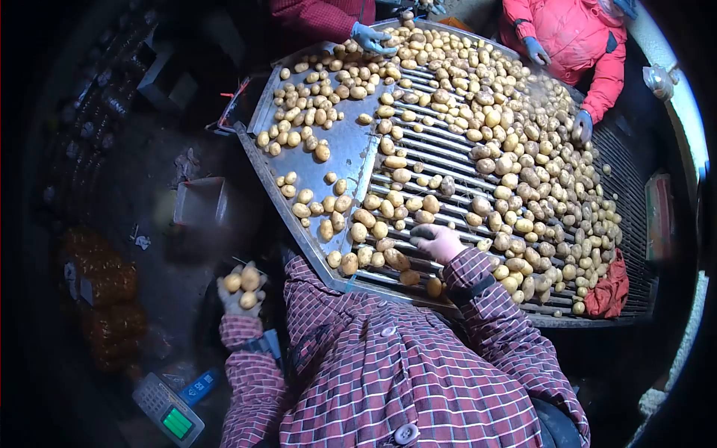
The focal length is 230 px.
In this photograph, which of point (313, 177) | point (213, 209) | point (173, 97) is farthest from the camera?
point (173, 97)

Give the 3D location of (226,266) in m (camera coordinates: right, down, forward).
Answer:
(-0.463, 0.155, 0.649)

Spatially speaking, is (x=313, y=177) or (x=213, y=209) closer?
(x=313, y=177)

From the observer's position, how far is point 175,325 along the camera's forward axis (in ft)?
3.860

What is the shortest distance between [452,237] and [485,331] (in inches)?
7.64

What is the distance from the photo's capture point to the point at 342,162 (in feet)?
1.980

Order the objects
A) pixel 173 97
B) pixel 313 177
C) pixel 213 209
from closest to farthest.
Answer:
pixel 313 177
pixel 213 209
pixel 173 97

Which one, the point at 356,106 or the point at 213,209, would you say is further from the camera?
the point at 213,209

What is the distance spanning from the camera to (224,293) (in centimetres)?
41.2

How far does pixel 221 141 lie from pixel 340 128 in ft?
4.130

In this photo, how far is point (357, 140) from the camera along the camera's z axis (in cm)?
61.4

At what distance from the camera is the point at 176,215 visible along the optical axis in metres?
0.725

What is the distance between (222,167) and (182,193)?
2.120ft

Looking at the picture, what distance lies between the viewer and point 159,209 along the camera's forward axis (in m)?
1.202

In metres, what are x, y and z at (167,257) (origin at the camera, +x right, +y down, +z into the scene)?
(-1.537, 0.296, 1.263)

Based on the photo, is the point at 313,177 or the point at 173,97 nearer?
the point at 313,177

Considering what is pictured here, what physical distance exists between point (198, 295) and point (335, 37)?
5.645ft

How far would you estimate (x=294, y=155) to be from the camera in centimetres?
62.1

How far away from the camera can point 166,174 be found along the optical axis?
1.252 metres

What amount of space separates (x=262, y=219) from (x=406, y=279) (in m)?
0.950

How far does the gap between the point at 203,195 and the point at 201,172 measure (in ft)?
2.477

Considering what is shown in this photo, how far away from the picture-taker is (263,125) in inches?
24.93

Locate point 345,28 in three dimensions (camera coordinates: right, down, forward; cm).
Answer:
(-5.6, -53.0, 47.0)
